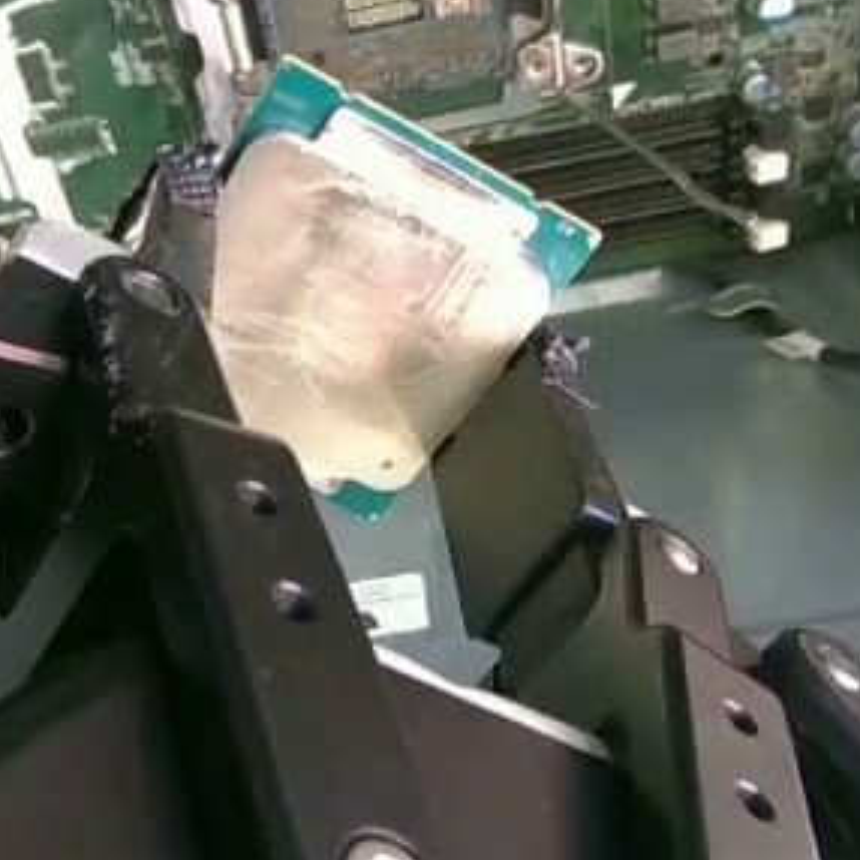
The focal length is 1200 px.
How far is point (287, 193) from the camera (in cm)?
13.8
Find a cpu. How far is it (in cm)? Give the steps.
Location: (383, 311)
Endpoints: (215, 213), (490, 380)
Apparent size = √((490 − 215)² + (380 − 213)²) = 322 px
Physical size ≈ 4.1 cm
Distance from the camera = focal length × physical size / apparent size = 1200 × 4.1 / 322 = 15.3 cm
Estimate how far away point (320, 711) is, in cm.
7.1
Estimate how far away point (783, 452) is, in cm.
27.0
